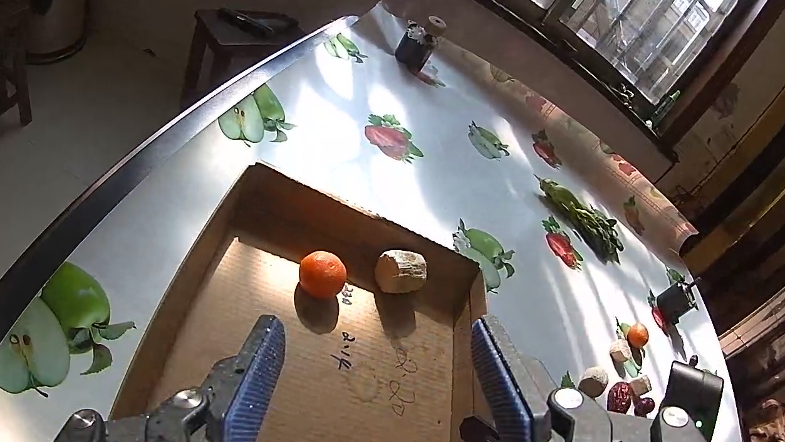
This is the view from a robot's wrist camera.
What width must the gripper clear to close on the pale beige rough-cut chunk? Report lengths in cm.
Answer:
around 3.9 cm
Measure the pale beige rough-cut chunk near (400, 271) to the small round orange citrus fruit near (322, 274), straight line. Report lengths in cm.
Answer:
around 5.8 cm
